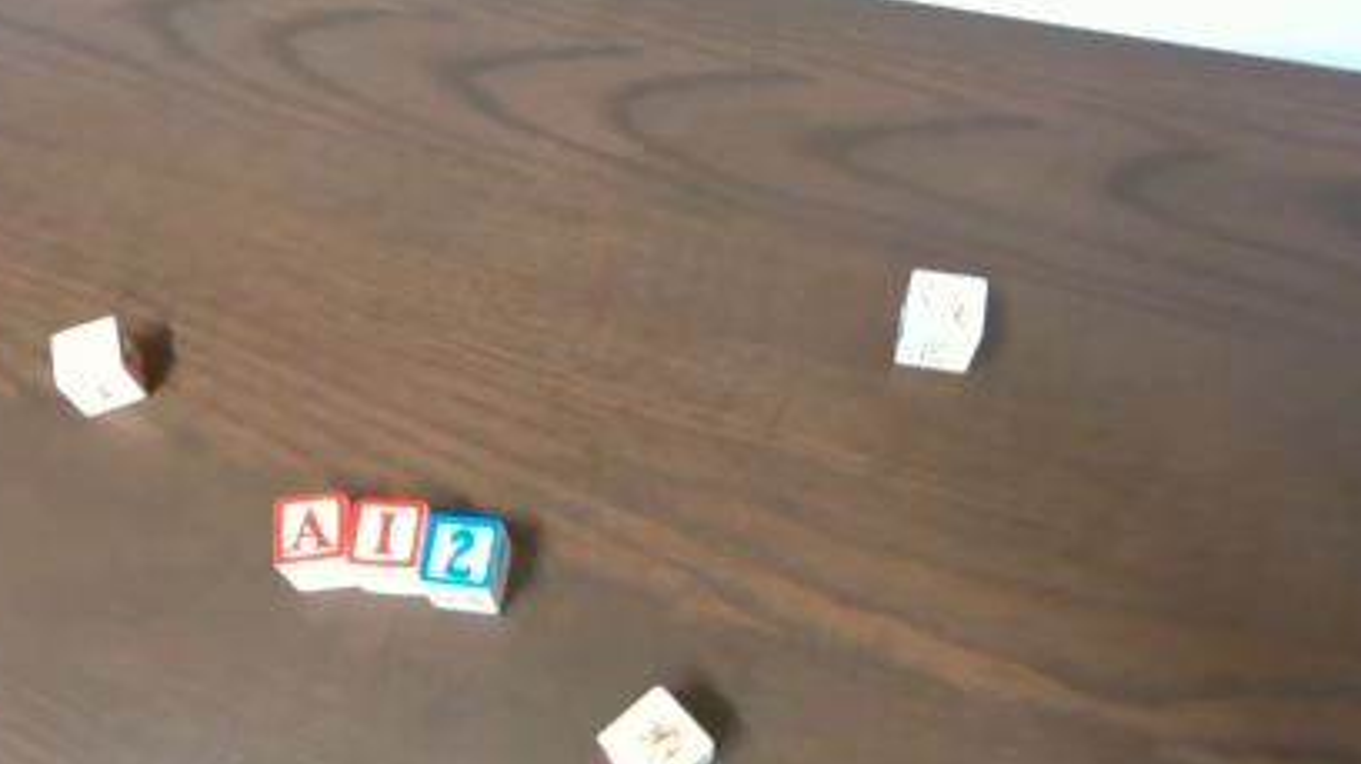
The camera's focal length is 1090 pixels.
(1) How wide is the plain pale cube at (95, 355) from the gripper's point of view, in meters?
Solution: Approximately 0.037 meters.
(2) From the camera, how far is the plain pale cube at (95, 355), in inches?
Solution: Somewhere near 19.4 inches.
